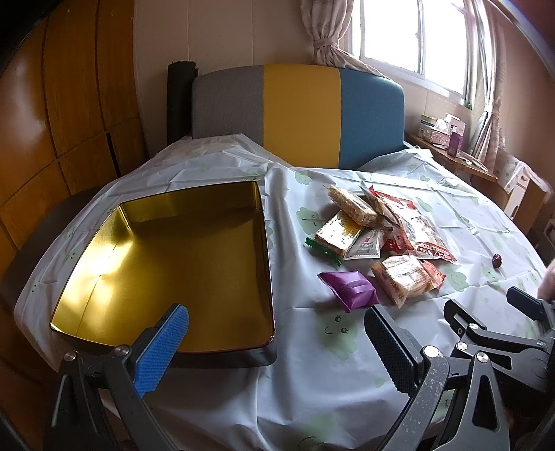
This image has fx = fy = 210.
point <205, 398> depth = 15 cm
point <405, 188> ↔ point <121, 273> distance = 63 cm
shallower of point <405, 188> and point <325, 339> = Point <325, 339>
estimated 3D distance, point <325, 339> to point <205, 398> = 13 cm
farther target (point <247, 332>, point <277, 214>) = Point <277, 214>
